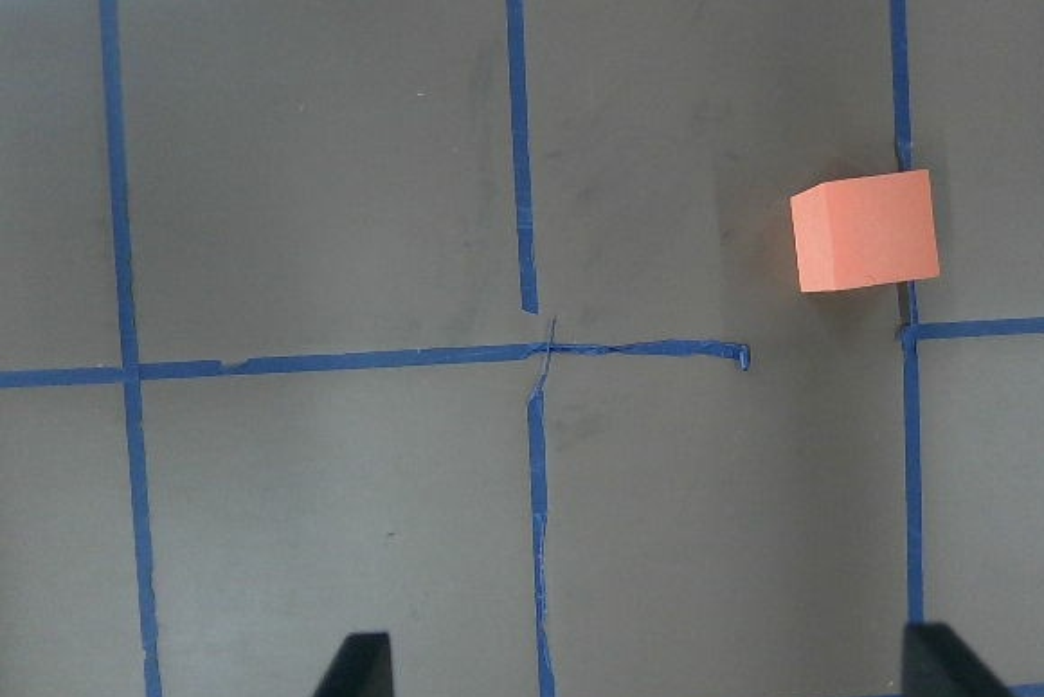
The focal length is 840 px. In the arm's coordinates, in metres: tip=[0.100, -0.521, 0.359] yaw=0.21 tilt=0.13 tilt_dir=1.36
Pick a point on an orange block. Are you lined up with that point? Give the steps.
Orange block: pixel (866, 231)
Going straight down, the gripper lands at: (575, 449)
Error right in the picture ≈ 0.161 m
Error up in the picture ≈ 0.122 m
Picture right, in the arm's axes = (cos(yaw), sin(yaw)) = (cos(0.21), sin(0.21)) = (0.978, 0.208)
Picture up, in the arm's axes = (-sin(yaw), cos(yaw)) = (-0.208, 0.978)
Move = error right × picture right + error up × picture up = 0.161 × (0.978, 0.208) + 0.122 × (-0.208, 0.978) = (0.132, 0.153) m
Target = tip + move = (0.100, -0.521) + (0.132, 0.153) = (0.232, -0.368) m
Distance to move = √(0.132² + 0.153²) = 0.202 m
Lined up (within 0.02 m)? 0.202 ≥ 0.02, so no
